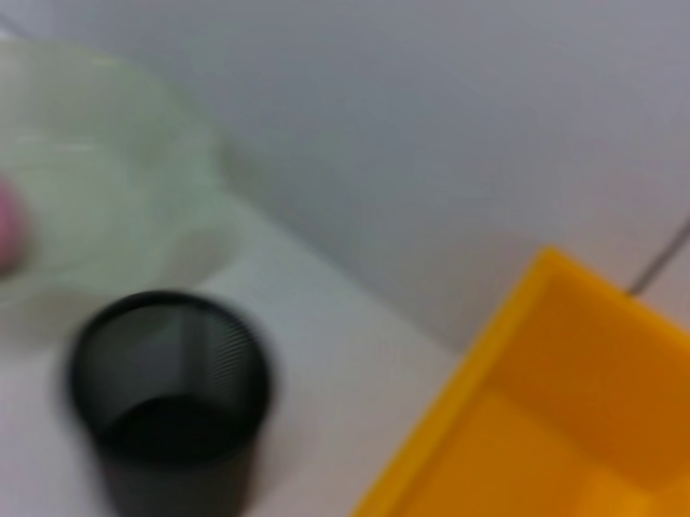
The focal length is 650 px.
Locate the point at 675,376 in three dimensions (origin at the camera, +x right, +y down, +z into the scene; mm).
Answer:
(163, 59, 334)

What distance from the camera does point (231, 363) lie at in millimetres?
309

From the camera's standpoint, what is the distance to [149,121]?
443 millimetres

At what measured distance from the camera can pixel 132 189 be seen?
44.2cm

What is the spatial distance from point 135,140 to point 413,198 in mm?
204

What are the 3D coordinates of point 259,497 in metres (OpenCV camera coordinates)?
(-0.048, 0.123, 0.340)

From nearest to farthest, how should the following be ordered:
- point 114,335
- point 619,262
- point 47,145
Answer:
1. point 114,335
2. point 619,262
3. point 47,145

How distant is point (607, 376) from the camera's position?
0.35m

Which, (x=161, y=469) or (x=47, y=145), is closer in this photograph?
(x=161, y=469)

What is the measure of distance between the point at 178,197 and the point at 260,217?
57mm

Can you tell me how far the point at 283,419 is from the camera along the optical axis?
0.37 meters

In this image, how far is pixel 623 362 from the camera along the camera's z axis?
34.5 centimetres

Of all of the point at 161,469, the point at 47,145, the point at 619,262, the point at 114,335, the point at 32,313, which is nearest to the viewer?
the point at 161,469

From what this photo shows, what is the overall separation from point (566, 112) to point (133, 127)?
0.29 metres

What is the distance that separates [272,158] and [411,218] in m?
0.10

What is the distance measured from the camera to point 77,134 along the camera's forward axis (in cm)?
45.2

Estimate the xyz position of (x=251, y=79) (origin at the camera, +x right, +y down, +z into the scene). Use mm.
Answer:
(-61, -109, 394)

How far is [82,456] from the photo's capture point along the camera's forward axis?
1.098 feet

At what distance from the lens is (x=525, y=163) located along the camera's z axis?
12.64 inches

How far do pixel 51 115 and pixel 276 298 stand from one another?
201 millimetres

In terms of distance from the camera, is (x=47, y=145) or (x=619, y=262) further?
(x=47, y=145)

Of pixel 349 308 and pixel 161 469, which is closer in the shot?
pixel 161 469

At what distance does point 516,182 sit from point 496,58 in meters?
0.06
